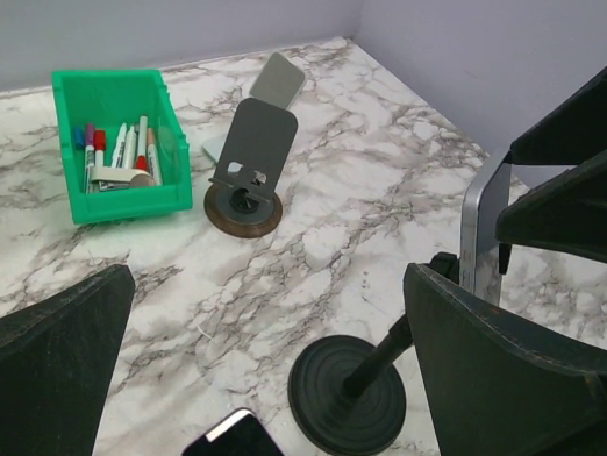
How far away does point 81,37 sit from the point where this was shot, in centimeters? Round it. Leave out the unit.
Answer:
58
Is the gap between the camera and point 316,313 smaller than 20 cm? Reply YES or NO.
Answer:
NO.
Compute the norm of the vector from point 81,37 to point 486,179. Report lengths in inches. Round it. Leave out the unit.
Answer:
22
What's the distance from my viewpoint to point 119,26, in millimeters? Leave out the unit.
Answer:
601
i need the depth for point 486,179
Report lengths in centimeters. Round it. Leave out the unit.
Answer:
22
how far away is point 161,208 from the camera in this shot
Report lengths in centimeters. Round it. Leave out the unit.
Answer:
47
